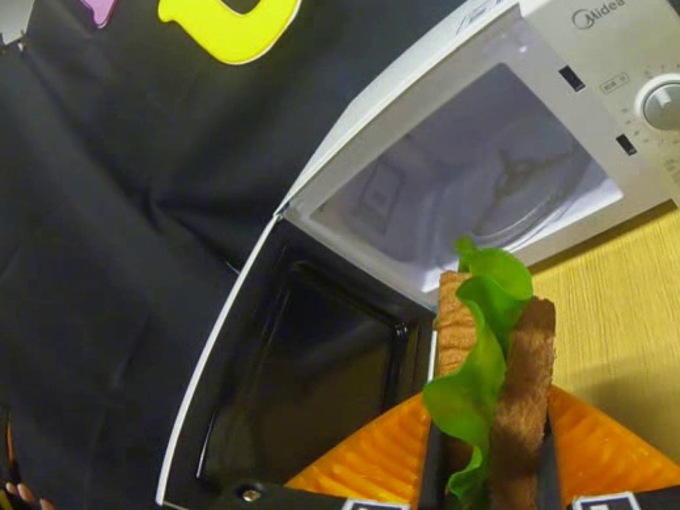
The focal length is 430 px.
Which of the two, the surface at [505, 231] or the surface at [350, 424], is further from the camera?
the surface at [505, 231]
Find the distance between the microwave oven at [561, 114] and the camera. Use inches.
10.2 inches
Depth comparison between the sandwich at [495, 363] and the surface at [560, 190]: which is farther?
the surface at [560, 190]
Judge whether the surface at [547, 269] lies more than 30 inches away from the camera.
no
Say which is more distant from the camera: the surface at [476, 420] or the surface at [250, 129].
the surface at [250, 129]
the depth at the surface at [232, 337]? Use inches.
12.8 inches
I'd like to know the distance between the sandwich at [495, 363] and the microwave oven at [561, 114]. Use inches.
9.5 inches
